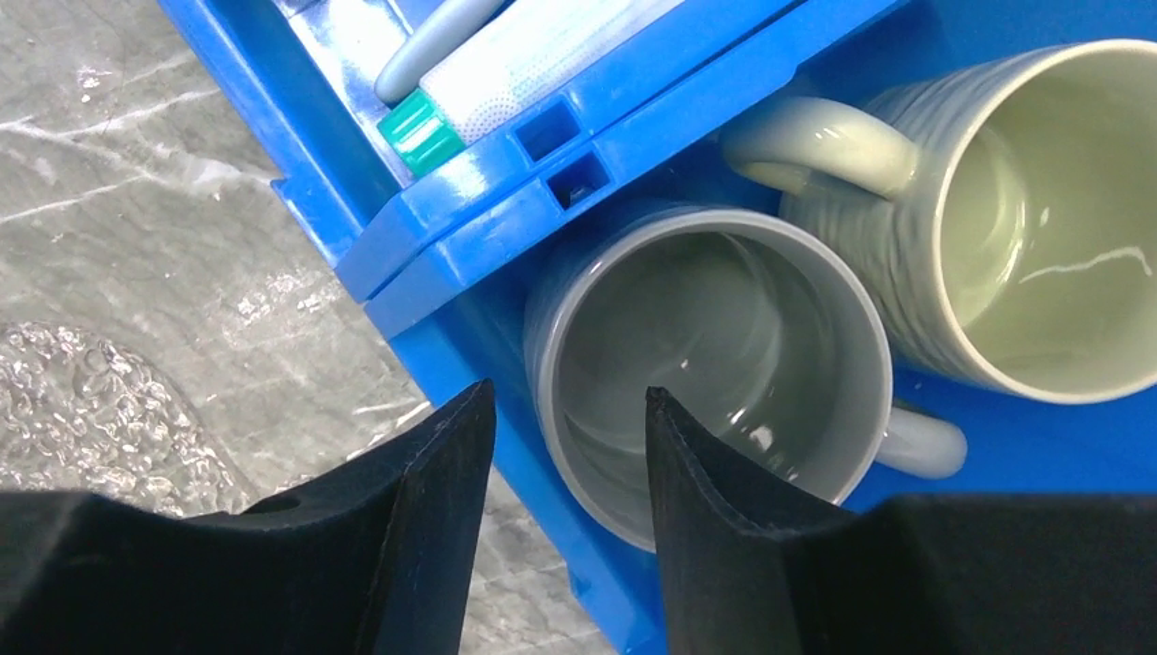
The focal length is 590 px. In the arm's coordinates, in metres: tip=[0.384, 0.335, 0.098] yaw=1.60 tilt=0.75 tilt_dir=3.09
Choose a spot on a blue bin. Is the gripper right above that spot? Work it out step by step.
Blue bin: at (435, 244)
Spot straight below the gripper: (566, 399)
Gap right in the image ≈ -0.026 m
Gap up in the image ≈ 0.039 m
Image right, in the arm's axes = (cos(yaw), sin(yaw)) = (cos(1.60), sin(1.60)) = (-0.029, 1.000)
Image up, in the arm's axes = (-sin(yaw), cos(yaw)) = (-1.000, -0.029)
Move = gap right × image right + gap up × image up = -0.026 × (-0.029, 1.000) + 0.039 × (-1.000, -0.029) = (-0.038, -0.027) m
New position = tip + move = (0.384, 0.335) + (-0.038, -0.027) = (0.346, 0.308) m
Length of the move = √((-0.038)² + (-0.027)²) = 0.047 m
Lined up (within 0.02 m)? 0.047 ≥ 0.02, so no
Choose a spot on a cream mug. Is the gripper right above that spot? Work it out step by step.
Cream mug: at (974, 187)
Spot straight below the gripper: (566, 399)
Gap right in the image ≈ 0.157 m
Gap up in the image ≈ 0.061 m
Image right, in the arm's axes = (cos(yaw), sin(yaw)) = (cos(1.60), sin(1.60)) = (-0.029, 1.000)
Image up, in the arm's axes = (-sin(yaw), cos(yaw)) = (-1.000, -0.029)
Move = gap right × image right + gap up × image up = 0.157 × (-0.029, 1.000) + 0.061 × (-1.000, -0.029) = (-0.066, 0.155) m
New position = tip + move = (0.384, 0.335) + (-0.066, 0.155) = (0.318, 0.490) m
Length of the move = √((-0.066)² + 0.155²) = 0.168 m
Lined up (within 0.02 m)? 0.168 ≥ 0.02, so no
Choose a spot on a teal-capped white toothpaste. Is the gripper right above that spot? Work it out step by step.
Teal-capped white toothpaste: at (547, 37)
Spot straight below the gripper: (566, 399)
Gap right in the image ≈ -0.004 m
Gap up in the image ≈ 0.103 m
Image right, in the arm's axes = (cos(yaw), sin(yaw)) = (cos(1.60), sin(1.60)) = (-0.029, 1.000)
Image up, in the arm's axes = (-sin(yaw), cos(yaw)) = (-1.000, -0.029)
Move = gap right × image right + gap up × image up = -0.004 × (-0.029, 1.000) + 0.103 × (-1.000, -0.029) = (-0.103, -0.007) m
New position = tip + move = (0.384, 0.335) + (-0.103, -0.007) = (0.281, 0.328) m
Length of the move = √((-0.103)² + (-0.007)²) = 0.103 m
Lined up (within 0.02 m)? 0.103 ≥ 0.02, so no
